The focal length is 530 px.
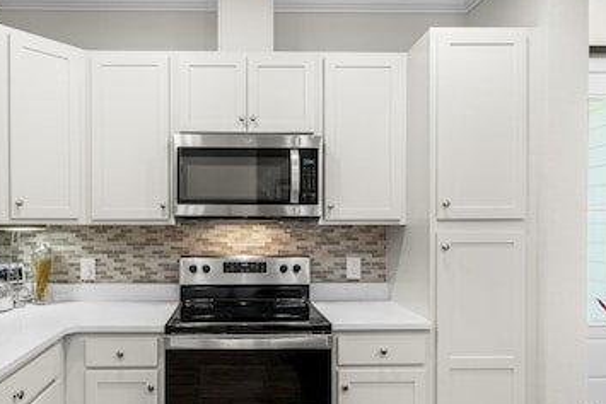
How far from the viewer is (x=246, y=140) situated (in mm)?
2649

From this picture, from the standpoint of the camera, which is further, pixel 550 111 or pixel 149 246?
pixel 149 246

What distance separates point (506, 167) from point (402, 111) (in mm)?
592

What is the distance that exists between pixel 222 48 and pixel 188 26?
0.37 metres

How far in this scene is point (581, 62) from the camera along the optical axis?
2.55m

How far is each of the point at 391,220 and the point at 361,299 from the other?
554 millimetres

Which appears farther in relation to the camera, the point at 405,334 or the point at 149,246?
the point at 149,246

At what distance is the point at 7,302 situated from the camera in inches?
99.6

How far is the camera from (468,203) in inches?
100

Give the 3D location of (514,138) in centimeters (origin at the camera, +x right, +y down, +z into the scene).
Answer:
(96, -28, 258)

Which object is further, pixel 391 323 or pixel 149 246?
pixel 149 246

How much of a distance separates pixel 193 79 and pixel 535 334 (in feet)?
6.74

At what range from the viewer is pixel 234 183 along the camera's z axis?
2642 mm

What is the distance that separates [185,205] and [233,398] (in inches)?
37.6

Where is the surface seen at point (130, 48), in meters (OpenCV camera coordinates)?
(-1.00, -0.88, 3.03)

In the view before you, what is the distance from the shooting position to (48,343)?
1.99 meters

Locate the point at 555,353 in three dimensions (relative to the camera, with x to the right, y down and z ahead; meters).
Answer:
(1.12, 0.68, 2.46)

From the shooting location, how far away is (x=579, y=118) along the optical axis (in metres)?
2.54

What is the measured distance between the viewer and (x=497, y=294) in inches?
99.9

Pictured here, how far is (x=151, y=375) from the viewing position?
7.57 feet

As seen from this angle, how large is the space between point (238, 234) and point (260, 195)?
44cm
